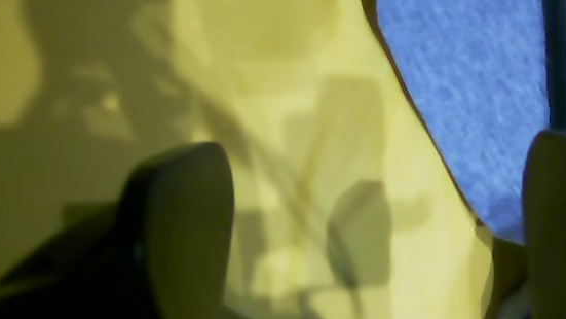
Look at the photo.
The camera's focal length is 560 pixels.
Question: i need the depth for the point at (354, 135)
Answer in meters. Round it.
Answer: 0.22 meters

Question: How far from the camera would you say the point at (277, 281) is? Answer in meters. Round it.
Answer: 0.22 meters

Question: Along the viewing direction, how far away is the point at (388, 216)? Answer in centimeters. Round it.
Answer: 22 centimeters

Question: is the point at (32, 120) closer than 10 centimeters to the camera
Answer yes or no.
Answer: No

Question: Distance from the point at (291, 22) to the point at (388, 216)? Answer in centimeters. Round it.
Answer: 8 centimeters

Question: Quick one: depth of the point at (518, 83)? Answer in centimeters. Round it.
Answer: 21 centimeters

